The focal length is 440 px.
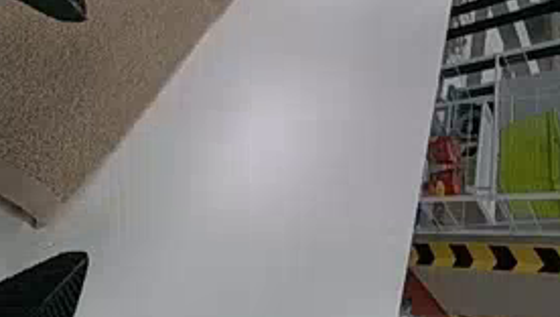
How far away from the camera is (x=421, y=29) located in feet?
2.39

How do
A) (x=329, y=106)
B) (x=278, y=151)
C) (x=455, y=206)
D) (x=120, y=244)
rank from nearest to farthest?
(x=120, y=244) < (x=278, y=151) < (x=329, y=106) < (x=455, y=206)

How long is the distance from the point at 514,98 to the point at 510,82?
11.6 cm

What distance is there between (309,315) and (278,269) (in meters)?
0.06

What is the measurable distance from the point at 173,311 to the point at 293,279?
0.13 metres

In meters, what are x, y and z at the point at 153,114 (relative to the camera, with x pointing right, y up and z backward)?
(-0.090, 0.031, -0.308)

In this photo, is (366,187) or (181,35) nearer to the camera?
(181,35)

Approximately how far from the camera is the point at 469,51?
3.98m

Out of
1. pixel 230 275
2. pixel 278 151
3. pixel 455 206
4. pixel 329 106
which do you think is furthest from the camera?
pixel 455 206

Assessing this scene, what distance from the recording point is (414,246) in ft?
7.74

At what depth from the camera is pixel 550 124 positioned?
159.6 cm

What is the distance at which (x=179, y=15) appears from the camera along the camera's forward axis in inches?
12.39

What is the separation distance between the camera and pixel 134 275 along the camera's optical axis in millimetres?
285

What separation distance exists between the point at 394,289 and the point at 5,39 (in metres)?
0.48

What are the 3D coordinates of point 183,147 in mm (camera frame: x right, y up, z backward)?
(-72, 8, -326)

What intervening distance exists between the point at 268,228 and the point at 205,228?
71 mm

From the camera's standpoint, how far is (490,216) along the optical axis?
79.90 inches

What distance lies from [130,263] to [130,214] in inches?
1.22

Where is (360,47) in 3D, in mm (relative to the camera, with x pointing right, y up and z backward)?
(102, 141, -559)

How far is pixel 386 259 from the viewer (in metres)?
0.54

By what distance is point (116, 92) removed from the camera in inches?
10.72

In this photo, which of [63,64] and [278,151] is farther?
[278,151]

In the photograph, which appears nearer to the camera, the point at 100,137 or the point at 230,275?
the point at 100,137
